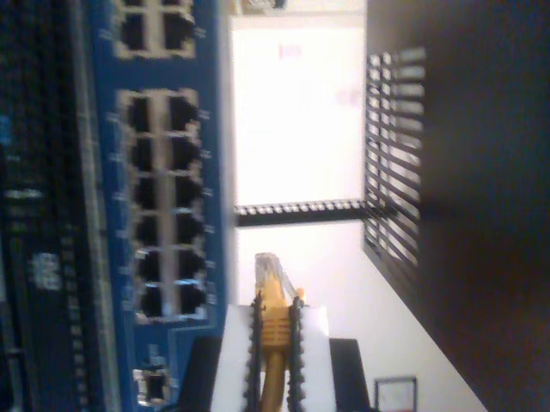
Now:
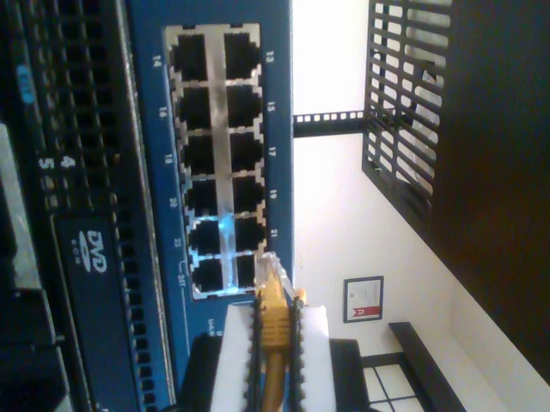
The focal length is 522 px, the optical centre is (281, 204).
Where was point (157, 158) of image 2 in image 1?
[110, 195]
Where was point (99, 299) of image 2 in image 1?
[51, 314]
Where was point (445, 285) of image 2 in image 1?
hidden
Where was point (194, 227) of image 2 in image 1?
[141, 257]
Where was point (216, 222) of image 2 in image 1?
[159, 253]
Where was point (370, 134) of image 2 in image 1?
[370, 218]
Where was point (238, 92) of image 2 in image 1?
[178, 142]
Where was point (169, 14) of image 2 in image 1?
[119, 80]
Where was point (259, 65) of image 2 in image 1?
[197, 122]
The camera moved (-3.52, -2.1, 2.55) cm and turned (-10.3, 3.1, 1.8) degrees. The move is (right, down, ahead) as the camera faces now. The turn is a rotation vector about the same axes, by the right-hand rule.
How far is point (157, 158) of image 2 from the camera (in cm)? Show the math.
Same point in image 1: (110, 195)
Lens distortion: small
With the camera's turn undone = (110, 195) rotated by (10.3, -3.1, -1.8) degrees = (73, 105)
Disparity in x = 73 - 157 = -84 px
Pixels from centre = 73 - 281 = -208 px
Depth = (focal length * move right - pixels from centre * move ahead) / disparity = (522 * (-3.52) - (-208) * 2.55) / (-84) = (-1837.44 - (-530.4)) / (-84) = -1307.04 / (-84) = 15.6 cm
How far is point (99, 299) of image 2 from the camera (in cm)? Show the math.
Same point in image 1: (51, 314)
Lens distortion: small
With the camera's turn undone = (51, 314) rotated by (10.3, -3.1, -1.8) degrees = (24, 228)
Disparity in x = 24 - 99 = -75 px
Pixels from centre = 24 - 281 = -257 px
Depth = (focal length * move right - pixels from centre * move ahead) / disparity = (522 * (-3.52) - (-257) * 2.55) / (-75) = (-1837.44 - (-655.35)) / (-75) = -1182.09 / (-75) = 15.8 cm
